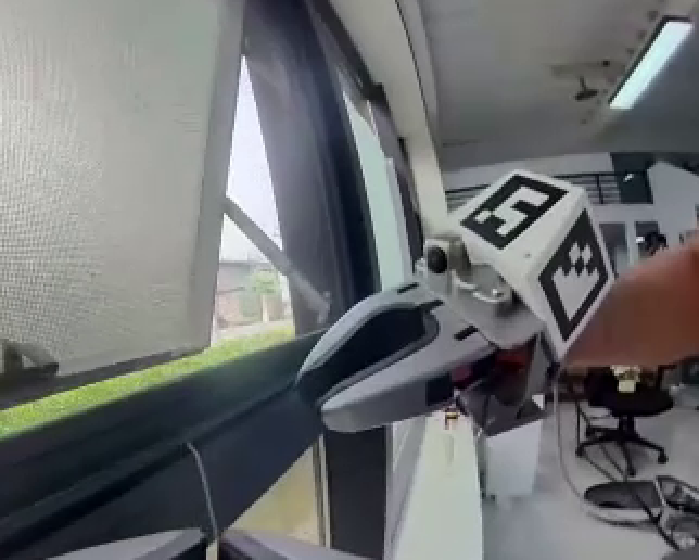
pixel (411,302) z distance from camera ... 23.9 cm
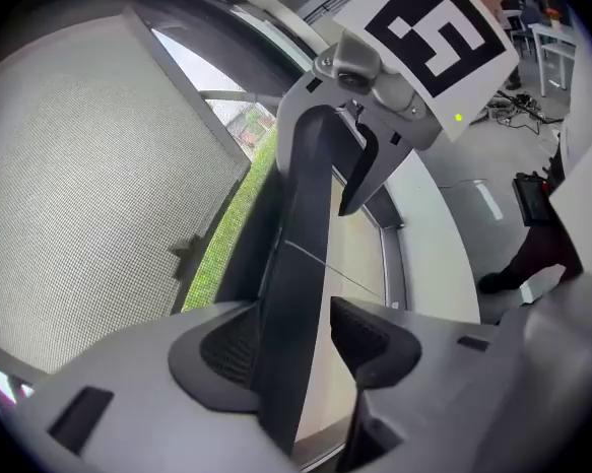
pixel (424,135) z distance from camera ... 7.9 cm
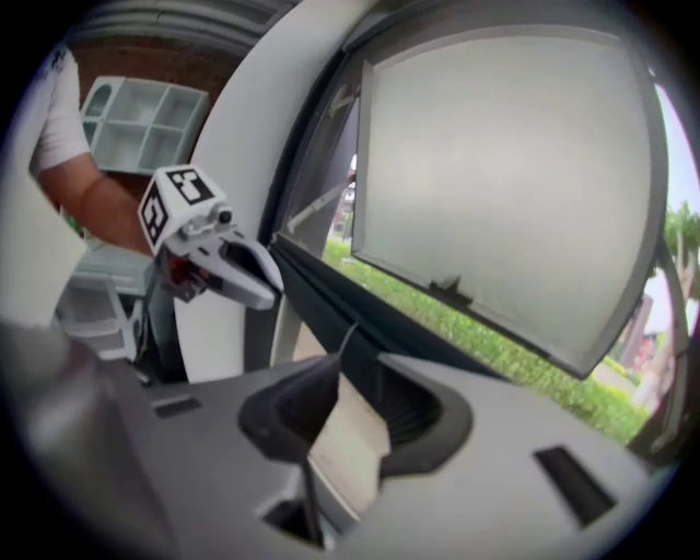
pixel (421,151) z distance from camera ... 37.0 cm
